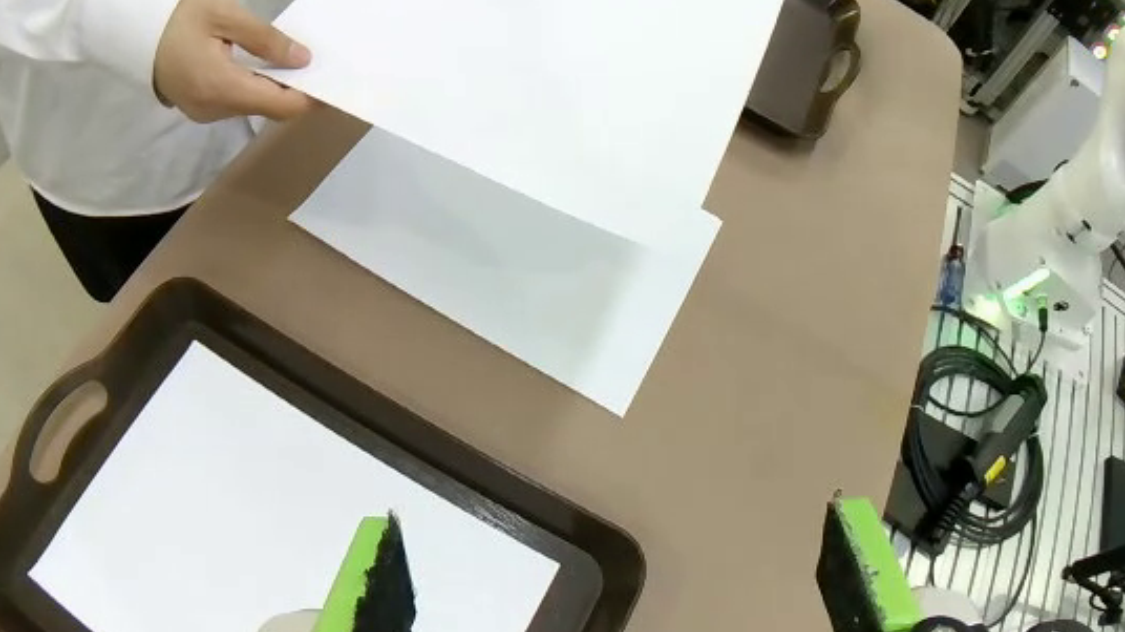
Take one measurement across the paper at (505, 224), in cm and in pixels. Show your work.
Actual size ≈ 29.7 cm
Edge pixels: (359, 140), (672, 320)
Apparent size = √((672 - 359)² + (320 - 140)²) = 361 px
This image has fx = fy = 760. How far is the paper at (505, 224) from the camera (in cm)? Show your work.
Distance from the camera = focal length × actual size / apparent size = 760 × 29.7 / 361 = 62.5 cm
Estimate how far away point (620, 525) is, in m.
0.51
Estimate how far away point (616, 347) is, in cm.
57.5
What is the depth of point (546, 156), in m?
0.39
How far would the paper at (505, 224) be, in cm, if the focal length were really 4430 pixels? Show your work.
Distance from the camera = focal length × actual size / apparent size = 4430 × 29.7 / 361 = 364.5 cm
